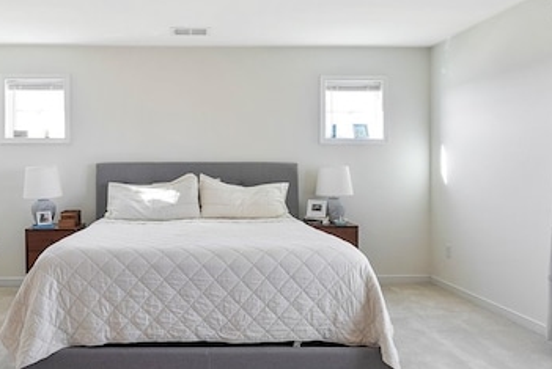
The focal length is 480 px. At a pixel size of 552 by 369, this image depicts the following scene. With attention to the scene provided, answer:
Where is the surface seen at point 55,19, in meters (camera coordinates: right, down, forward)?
(-1.83, -1.38, 3.72)

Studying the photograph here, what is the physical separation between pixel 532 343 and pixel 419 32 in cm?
271

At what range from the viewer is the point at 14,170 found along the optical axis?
14.8ft

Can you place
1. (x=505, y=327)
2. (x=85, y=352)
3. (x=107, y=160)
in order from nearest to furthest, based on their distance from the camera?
(x=85, y=352)
(x=505, y=327)
(x=107, y=160)

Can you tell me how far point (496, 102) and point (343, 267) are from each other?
2347 mm

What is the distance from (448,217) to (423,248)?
19.4 inches

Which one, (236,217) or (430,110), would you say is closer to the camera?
(236,217)

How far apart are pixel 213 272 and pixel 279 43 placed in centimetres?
291

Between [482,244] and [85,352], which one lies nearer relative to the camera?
[85,352]

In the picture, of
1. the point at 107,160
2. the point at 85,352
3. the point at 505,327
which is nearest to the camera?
the point at 85,352

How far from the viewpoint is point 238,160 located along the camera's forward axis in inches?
193

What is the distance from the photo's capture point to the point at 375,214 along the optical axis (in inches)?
203

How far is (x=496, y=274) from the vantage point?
4.26 metres

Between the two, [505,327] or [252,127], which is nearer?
[505,327]

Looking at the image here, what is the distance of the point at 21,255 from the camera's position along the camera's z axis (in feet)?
14.8

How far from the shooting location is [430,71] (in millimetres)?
5226

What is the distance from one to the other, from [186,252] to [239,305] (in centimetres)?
41

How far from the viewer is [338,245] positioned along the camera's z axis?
9.47ft

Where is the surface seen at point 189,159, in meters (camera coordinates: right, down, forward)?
(-0.90, -0.26, 4.82)

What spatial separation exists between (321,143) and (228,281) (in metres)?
2.70

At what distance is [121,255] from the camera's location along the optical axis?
8.39ft

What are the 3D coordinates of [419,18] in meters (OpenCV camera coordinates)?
(1.16, -1.39, 4.17)

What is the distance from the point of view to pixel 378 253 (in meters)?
5.18
